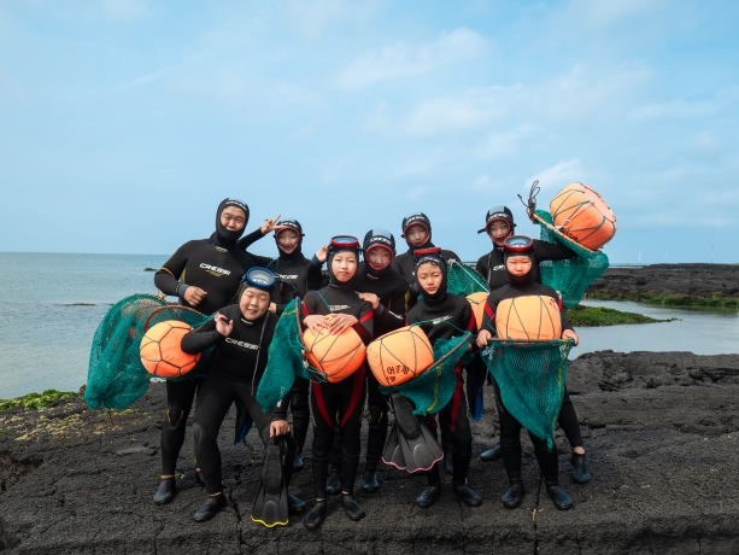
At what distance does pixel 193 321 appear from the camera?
5.24 meters

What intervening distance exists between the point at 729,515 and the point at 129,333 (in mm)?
5403

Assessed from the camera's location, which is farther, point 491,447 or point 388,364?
point 491,447

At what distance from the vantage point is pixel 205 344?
184 inches

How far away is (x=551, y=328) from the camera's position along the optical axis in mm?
4512

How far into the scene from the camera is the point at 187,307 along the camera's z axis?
206 inches

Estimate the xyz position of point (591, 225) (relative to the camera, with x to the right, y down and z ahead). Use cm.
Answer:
(206, -49, 529)

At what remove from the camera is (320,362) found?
4.35 m

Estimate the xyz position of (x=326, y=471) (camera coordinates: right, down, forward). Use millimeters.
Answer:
(-368, 1637, 4791)

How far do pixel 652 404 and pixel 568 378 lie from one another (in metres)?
2.52

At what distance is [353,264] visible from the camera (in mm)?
4842

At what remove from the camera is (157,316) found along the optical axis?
5.22 meters

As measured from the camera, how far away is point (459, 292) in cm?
613

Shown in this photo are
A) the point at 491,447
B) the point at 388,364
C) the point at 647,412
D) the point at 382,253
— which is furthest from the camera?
the point at 647,412

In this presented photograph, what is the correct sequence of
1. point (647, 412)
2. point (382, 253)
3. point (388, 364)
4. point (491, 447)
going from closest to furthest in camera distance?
1. point (388, 364)
2. point (382, 253)
3. point (491, 447)
4. point (647, 412)

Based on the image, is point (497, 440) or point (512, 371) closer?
point (512, 371)

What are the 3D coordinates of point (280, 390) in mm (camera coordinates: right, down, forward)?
(-719, 908, 4552)

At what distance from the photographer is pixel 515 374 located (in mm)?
4590

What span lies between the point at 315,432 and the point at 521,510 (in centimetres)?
187

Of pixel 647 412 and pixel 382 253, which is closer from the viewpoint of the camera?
pixel 382 253

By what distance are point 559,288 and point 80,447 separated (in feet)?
19.3

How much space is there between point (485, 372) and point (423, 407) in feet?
3.27

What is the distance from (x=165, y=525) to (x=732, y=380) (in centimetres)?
1097
